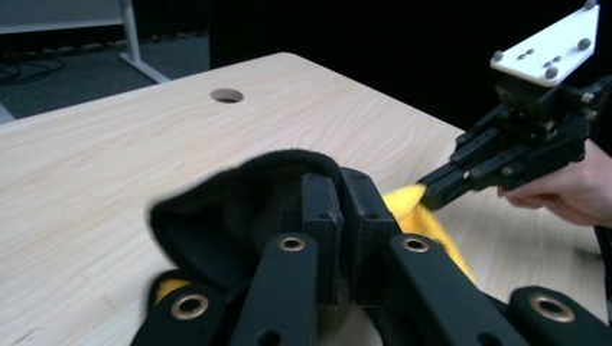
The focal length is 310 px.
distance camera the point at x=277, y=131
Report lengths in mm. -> 432 mm
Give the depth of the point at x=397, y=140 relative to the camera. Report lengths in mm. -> 471 mm
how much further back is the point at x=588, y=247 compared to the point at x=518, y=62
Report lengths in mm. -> 129 mm
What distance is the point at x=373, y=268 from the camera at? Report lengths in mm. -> 80 mm
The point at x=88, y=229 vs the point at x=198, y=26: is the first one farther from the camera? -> no
